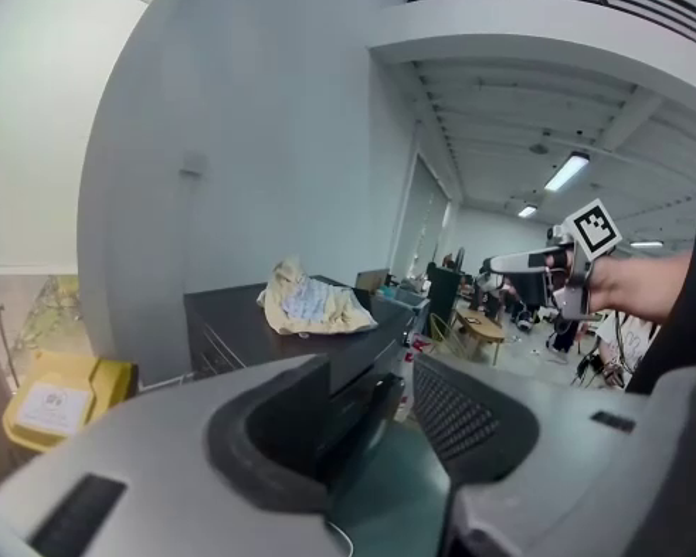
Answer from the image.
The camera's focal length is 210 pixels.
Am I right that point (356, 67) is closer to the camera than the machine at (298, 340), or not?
no
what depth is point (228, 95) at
602 mm
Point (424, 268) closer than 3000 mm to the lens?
no
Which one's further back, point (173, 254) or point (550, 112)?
point (550, 112)
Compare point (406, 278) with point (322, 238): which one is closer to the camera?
point (322, 238)
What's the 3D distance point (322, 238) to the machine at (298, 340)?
938 mm
